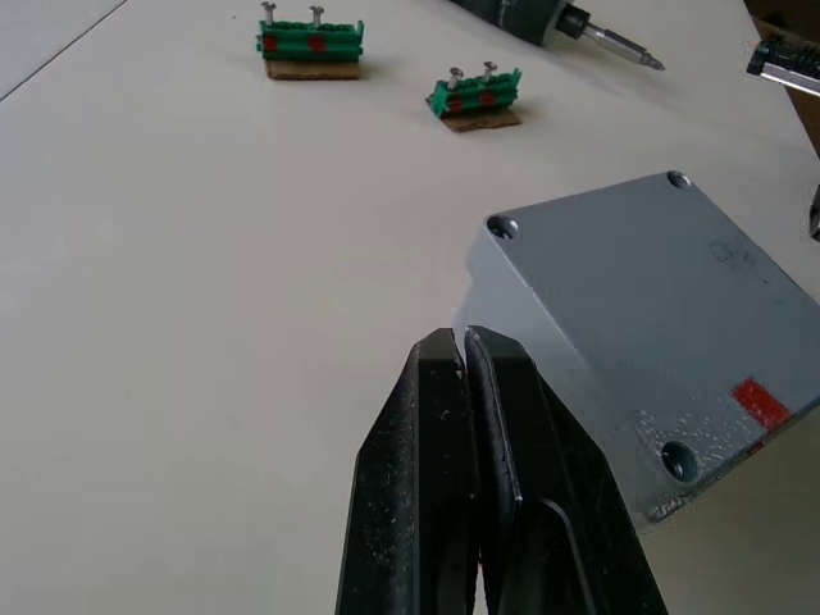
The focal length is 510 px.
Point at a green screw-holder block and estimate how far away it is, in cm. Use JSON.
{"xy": [297, 41], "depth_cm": 22.2}
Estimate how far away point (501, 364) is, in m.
0.075
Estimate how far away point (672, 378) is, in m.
0.102
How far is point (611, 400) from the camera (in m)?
0.092
